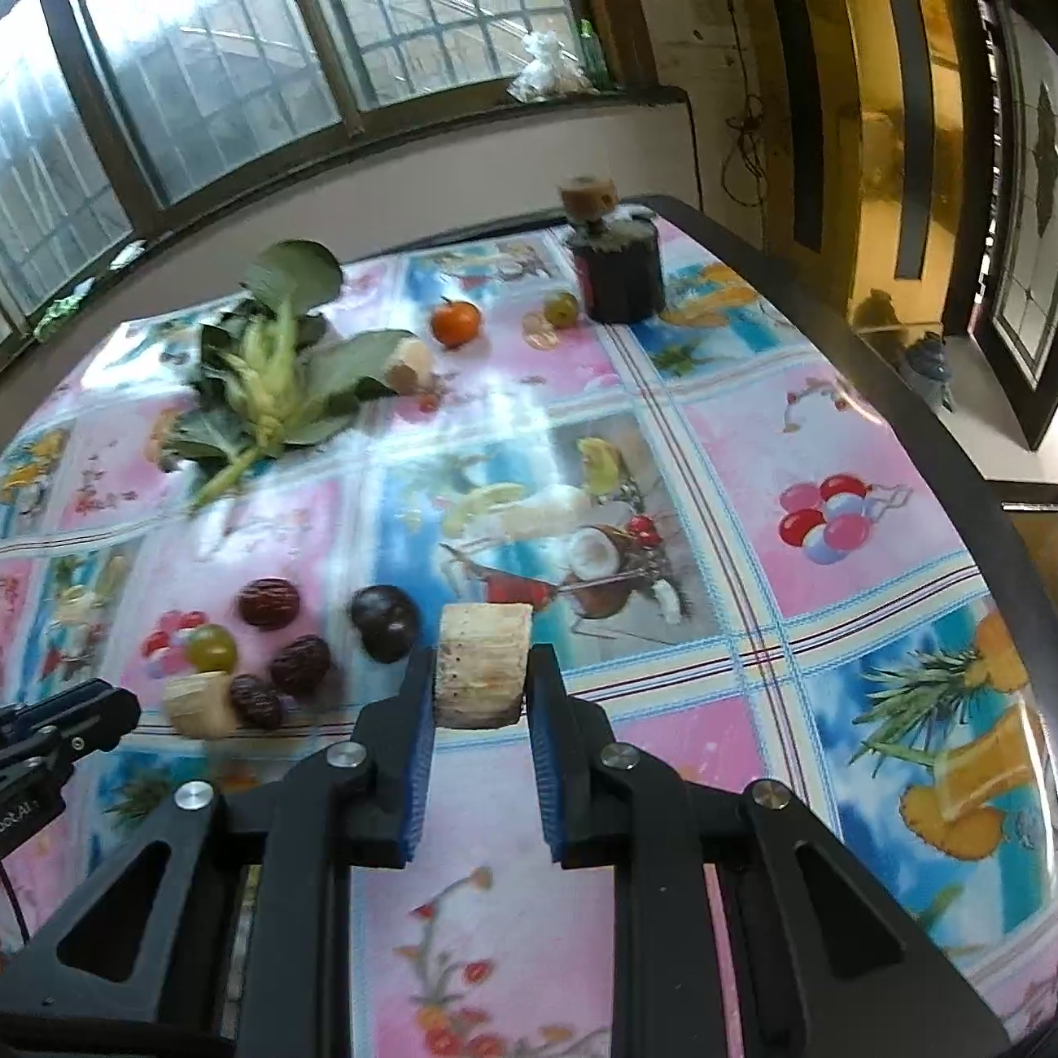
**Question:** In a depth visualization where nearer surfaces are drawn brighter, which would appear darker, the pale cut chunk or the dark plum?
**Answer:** the dark plum

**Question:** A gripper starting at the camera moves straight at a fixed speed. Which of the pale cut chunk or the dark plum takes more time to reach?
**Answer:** the dark plum

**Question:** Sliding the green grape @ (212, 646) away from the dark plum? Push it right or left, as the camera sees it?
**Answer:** left

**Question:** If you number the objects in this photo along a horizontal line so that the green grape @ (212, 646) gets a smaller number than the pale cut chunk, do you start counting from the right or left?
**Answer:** left

